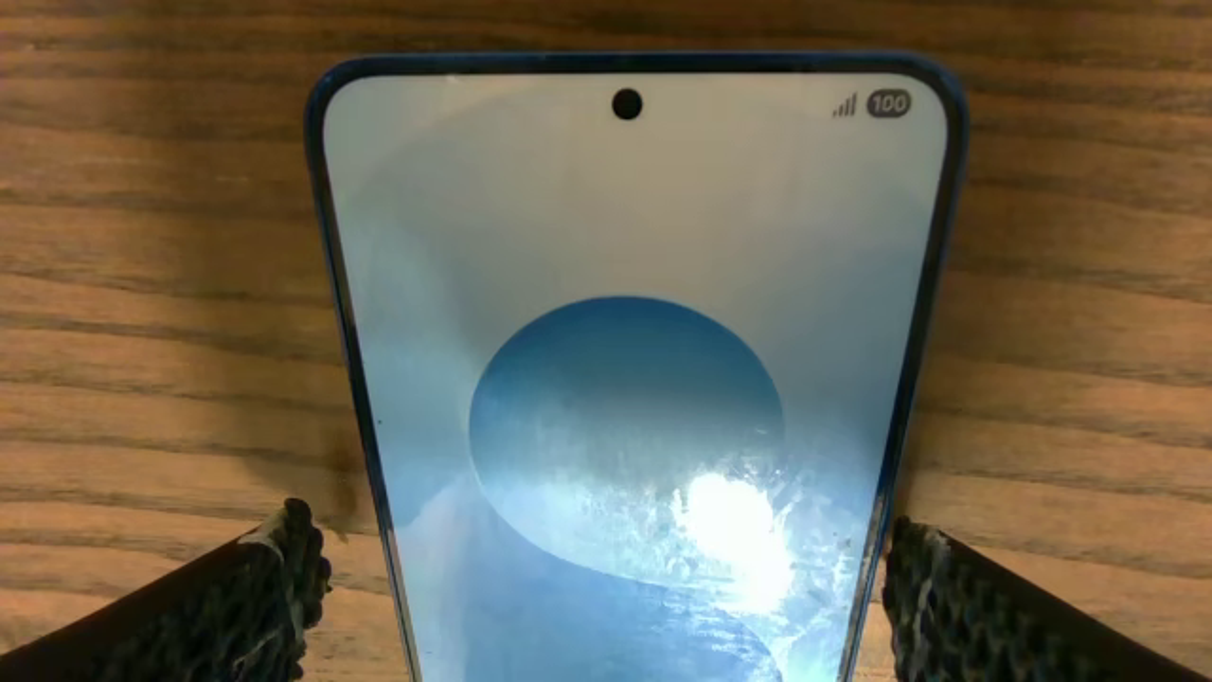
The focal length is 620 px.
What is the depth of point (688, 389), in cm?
8.7
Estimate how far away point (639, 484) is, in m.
0.093
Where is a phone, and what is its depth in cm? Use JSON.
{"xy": [637, 228], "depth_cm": 7.8}
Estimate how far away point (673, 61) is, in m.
0.073
